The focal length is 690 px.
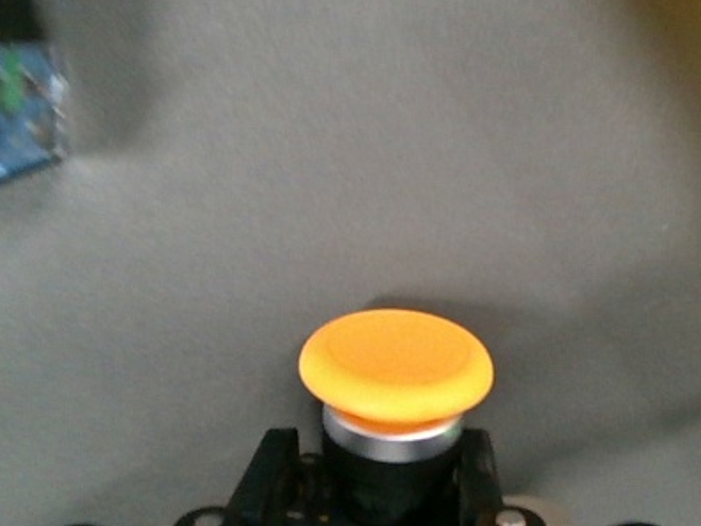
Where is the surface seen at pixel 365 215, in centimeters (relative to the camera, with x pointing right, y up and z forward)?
(0.4, 1.1, 15.5)

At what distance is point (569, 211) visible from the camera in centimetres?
15.3

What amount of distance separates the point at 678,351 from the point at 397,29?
0.334 feet

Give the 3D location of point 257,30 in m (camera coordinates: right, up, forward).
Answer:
(-0.019, 0.049, 0.144)

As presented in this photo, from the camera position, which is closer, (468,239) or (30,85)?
(30,85)

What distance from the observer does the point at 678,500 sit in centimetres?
17.5

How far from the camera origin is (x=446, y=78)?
145mm

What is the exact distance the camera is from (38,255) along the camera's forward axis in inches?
6.33

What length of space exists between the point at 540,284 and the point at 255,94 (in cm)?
7.8

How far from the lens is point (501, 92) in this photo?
5.73 inches

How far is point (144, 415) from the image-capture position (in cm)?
17.2

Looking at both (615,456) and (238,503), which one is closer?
(238,503)

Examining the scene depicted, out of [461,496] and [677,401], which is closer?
[461,496]

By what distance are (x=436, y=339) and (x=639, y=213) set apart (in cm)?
5.5

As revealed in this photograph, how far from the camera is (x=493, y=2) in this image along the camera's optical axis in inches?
5.51

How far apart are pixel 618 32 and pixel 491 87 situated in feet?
0.096

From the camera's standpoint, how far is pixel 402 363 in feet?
0.462
